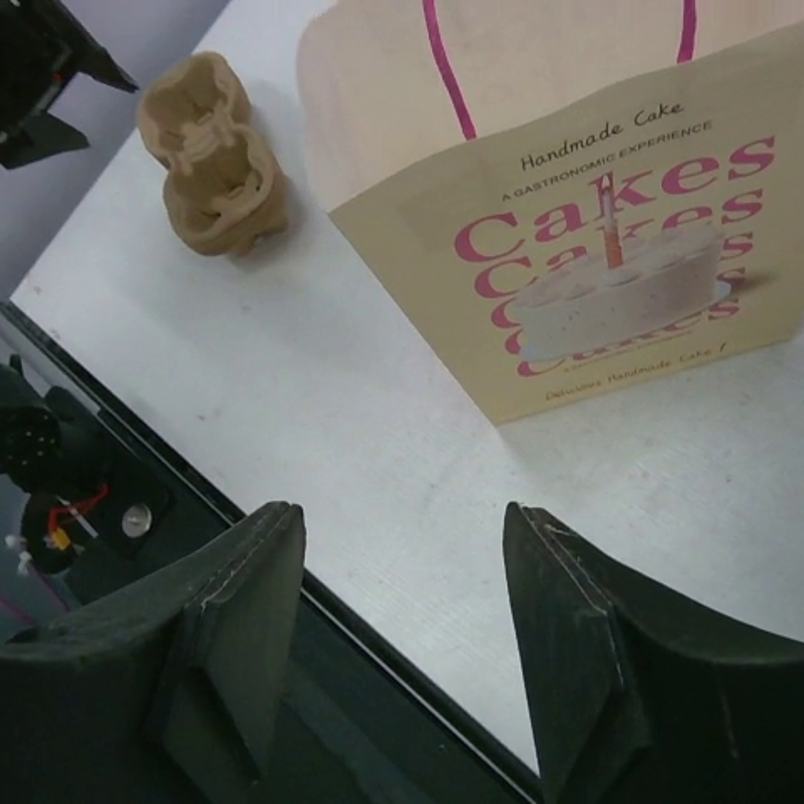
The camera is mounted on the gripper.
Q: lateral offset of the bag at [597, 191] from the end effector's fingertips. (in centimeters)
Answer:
right: 8.1 centimeters
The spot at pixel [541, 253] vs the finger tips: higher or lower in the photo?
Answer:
higher
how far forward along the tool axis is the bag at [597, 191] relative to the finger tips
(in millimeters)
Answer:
155 millimeters
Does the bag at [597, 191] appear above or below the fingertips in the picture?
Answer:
above
